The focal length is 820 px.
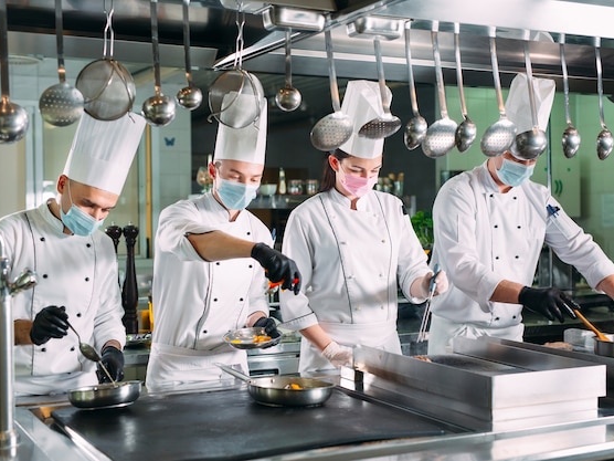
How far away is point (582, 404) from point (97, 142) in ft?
5.94

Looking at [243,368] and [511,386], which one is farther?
[243,368]

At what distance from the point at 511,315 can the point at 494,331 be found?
0.11m

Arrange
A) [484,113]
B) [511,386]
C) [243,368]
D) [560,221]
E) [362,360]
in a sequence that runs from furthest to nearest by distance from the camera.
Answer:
[484,113], [560,221], [243,368], [362,360], [511,386]

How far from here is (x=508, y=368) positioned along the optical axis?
2.31 meters

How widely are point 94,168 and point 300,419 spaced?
1268 millimetres

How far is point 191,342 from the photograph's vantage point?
307 centimetres

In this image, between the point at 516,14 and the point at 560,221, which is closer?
the point at 516,14

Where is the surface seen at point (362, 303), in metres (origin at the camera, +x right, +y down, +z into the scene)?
(0.22, 0.29, 3.28)

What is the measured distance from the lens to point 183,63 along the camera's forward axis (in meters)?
2.66

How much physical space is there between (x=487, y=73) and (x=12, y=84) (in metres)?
4.75

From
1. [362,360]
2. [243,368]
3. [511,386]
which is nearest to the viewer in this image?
[511,386]

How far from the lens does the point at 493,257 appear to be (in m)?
3.57

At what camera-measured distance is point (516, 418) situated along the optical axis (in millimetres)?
2012

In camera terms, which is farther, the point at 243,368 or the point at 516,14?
the point at 243,368

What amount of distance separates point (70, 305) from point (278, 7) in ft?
4.57

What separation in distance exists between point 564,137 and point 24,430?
6.19ft

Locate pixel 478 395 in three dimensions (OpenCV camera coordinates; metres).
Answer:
(0.42, 0.41, 2.03)

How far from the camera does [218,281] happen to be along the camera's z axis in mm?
3120

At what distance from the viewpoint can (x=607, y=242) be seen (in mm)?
6738

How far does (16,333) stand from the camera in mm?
2629

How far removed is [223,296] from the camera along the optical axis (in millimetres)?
3135

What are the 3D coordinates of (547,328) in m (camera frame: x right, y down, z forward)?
(1.30, 0.53, 4.44)
